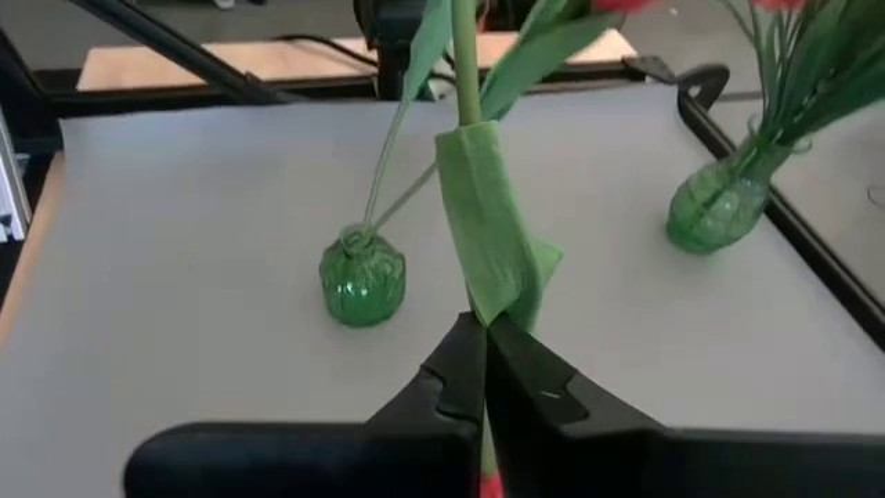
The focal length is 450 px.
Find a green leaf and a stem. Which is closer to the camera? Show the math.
Green leaf: pixel (535, 60), depth ≈ 17.6 cm
Stem: pixel (465, 29), depth ≈ 10.7 cm
Comparison: 10.7 < 17.6
Closer to the camera: stem
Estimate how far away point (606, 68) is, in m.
0.595
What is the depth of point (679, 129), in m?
0.561
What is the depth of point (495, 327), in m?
0.095
